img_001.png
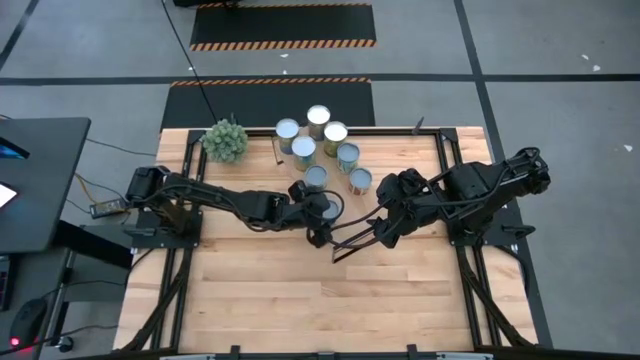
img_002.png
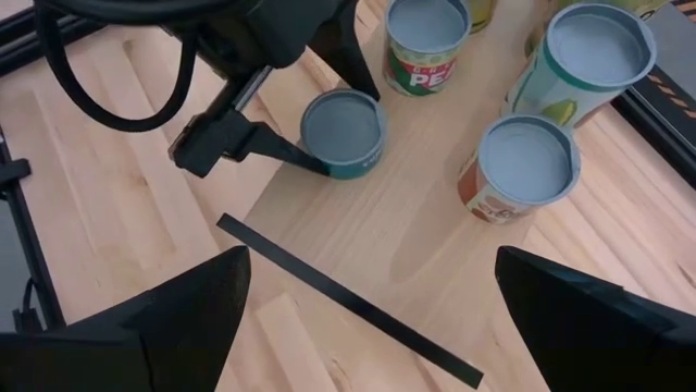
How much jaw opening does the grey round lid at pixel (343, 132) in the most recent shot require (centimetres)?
6.4 centimeters
